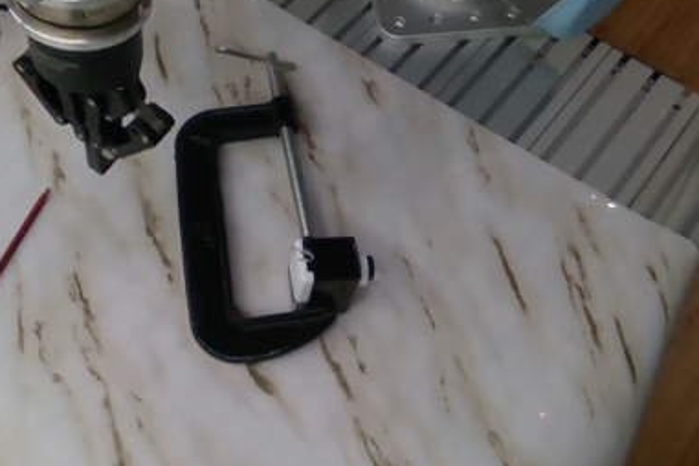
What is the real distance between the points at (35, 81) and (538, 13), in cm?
53.8
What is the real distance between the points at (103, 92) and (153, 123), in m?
0.040
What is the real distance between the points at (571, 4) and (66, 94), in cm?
53.0
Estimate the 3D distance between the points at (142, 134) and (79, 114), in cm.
6.0
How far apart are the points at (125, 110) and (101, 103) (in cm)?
1.8
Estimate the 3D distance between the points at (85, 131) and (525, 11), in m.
0.518
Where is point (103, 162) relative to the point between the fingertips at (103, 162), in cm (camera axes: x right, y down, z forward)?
0.4, 0.1, -1.7
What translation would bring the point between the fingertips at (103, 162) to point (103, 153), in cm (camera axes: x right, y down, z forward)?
0.6, -0.5, -2.7
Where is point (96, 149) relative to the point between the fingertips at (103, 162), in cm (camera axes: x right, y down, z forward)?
0.2, -0.7, -3.4
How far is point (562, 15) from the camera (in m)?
0.870
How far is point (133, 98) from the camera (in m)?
0.586
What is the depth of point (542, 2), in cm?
88.2
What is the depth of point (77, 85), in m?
0.553
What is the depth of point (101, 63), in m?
0.540
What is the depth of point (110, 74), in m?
0.553
